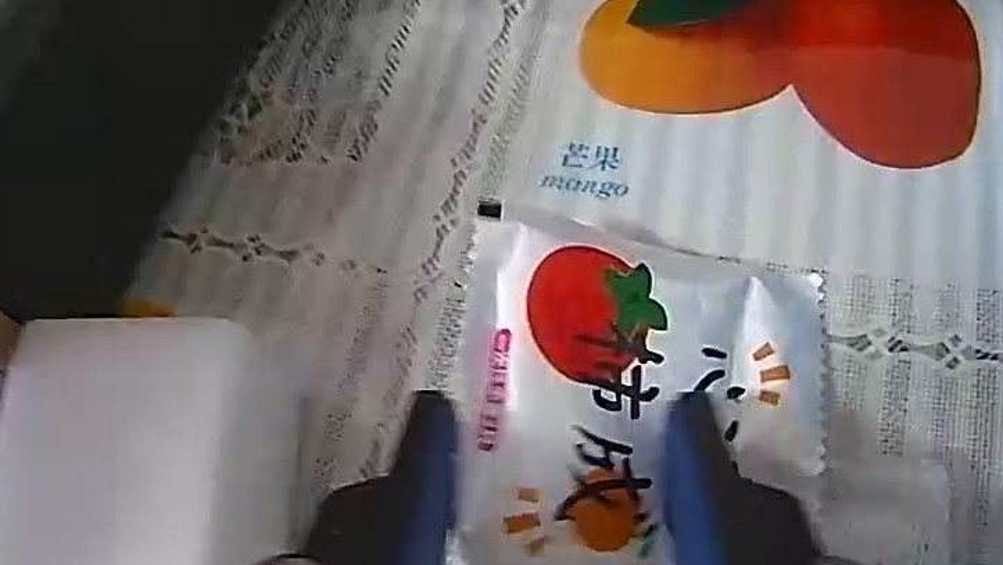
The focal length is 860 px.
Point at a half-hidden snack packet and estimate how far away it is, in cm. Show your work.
Position in the image: (586, 336)
Edge pixels: (463, 398), (822, 444)
Size in pixels = sqrt((822 - 463)^2 + (444 - 398)^2) = 362 px
Actual size: about 5.2 cm
Depth = focal length * actual size / size in pixels = 860 * 5.2 / 362 = 12.4 cm
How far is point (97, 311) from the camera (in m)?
0.157
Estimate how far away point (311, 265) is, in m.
0.164
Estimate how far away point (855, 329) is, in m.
0.139
